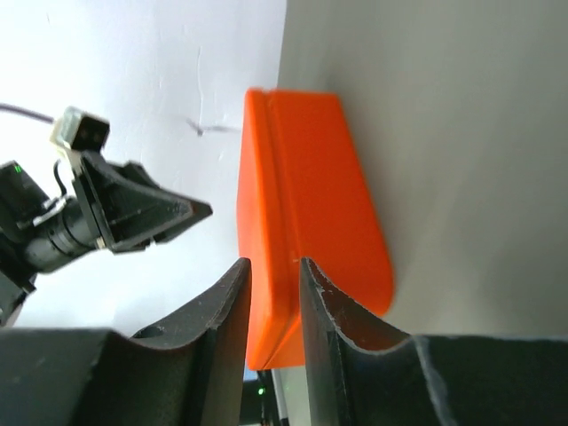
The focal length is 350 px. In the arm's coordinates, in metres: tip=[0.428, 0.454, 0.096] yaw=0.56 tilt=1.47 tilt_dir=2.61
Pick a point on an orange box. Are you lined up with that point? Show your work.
Orange box: at (304, 204)
Going straight down, the gripper lands at: (419, 265)
Error right in the picture ≈ -0.046 m
Error up in the picture ≈ 0.038 m
Picture right, in the arm's axes = (cos(yaw), sin(yaw)) = (cos(0.56), sin(0.56)) = (0.847, 0.531)
Picture up, in the arm's axes = (-sin(yaw), cos(yaw)) = (-0.531, 0.847)
Move = error right × picture right + error up × picture up = -0.046 × (0.847, 0.531) + 0.038 × (-0.531, 0.847) = (-0.059, 0.008) m
Goal = tip + move = (0.428, 0.454) + (-0.059, 0.008) = (0.369, 0.462) m
Length of the move = √((-0.059)² + 0.008²) = 0.060 m
Lined up (within 0.02 m)? 0.060 ≥ 0.02, so no
